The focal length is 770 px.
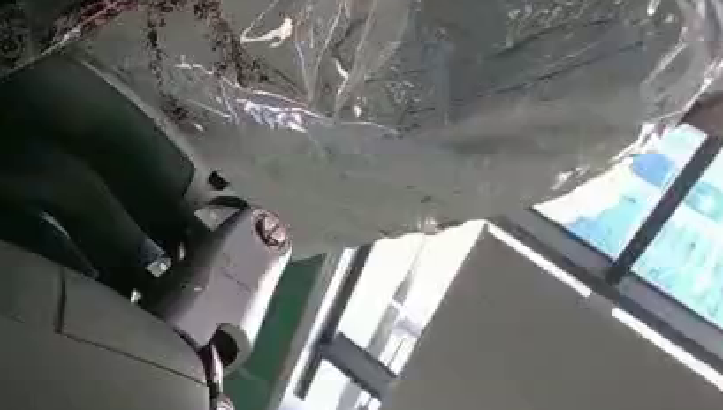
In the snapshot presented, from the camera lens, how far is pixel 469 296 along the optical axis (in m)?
3.04

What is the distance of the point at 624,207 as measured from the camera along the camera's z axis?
2861 millimetres

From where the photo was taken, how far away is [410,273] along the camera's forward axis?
338.5cm

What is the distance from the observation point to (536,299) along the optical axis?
9.534ft

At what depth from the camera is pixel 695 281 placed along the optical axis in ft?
9.35

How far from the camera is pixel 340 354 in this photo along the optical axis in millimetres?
3658

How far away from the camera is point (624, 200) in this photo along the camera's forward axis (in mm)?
2851
